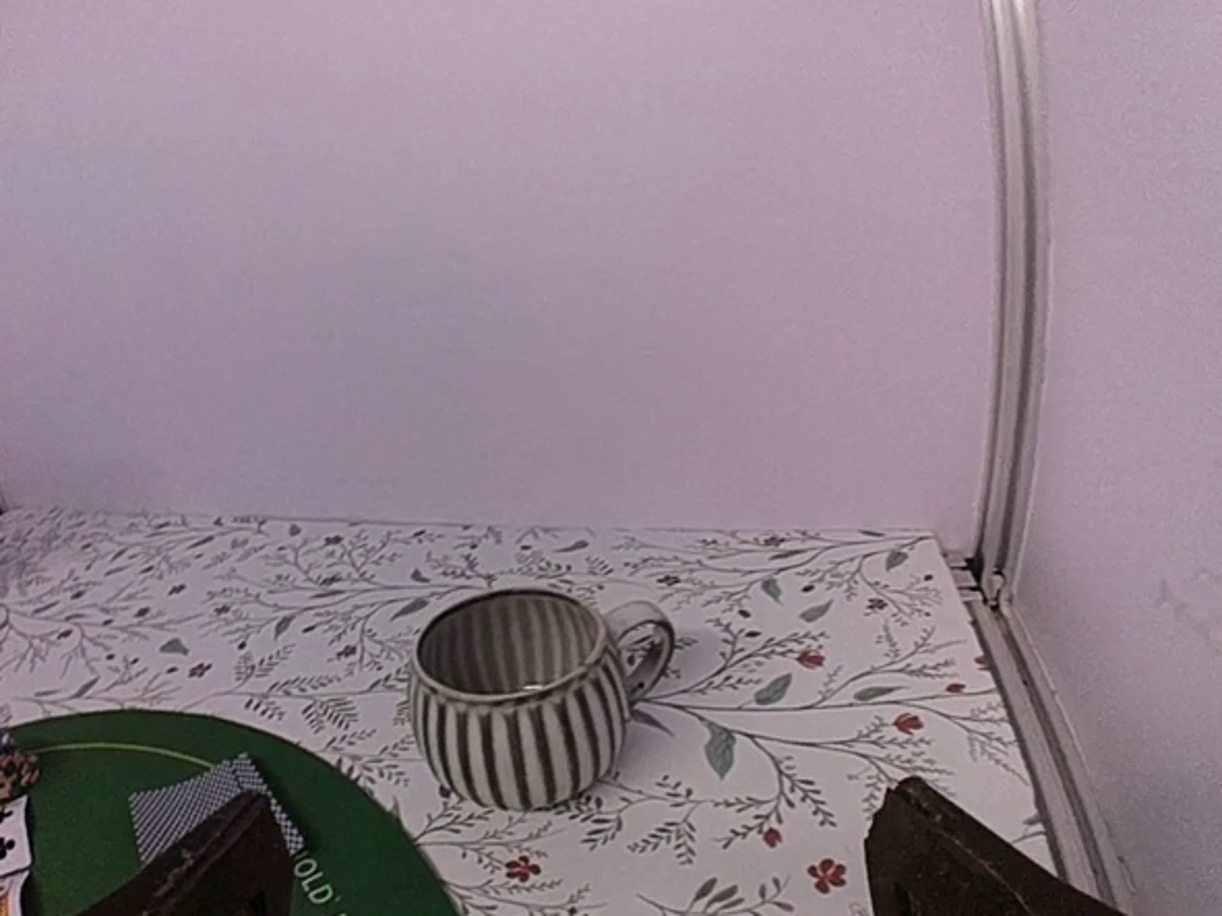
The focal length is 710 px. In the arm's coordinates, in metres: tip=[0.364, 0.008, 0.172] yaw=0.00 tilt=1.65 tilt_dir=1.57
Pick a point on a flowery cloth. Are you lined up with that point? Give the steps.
Flowery cloth: at (830, 679)
Where the gripper would land if lowered straight down: below the picture
Error right in the picture ≈ 0.124 m
Error up in the picture ≈ 0.228 m
Picture right, in the arm's axes = (cos(yaw), sin(yaw)) = (cos(0.00), sin(0.00)) = (1.000, 0.000)
Picture up, in the arm's axes = (-sin(yaw), cos(yaw)) = (0.000, 1.000)
Move = error right * picture right + error up * picture up = 0.124 * (1.000, 0.000) + 0.228 * (0.000, 1.000) = (0.124, 0.228) m
Target = tip + move = (0.364, 0.008) + (0.124, 0.228) = (0.488, 0.236) m
Distance to move = sqrt(0.124^2 + 0.228^2) = 0.260 m
Lined up (within 0.02 m)? 0.260 >= 0.02, so no
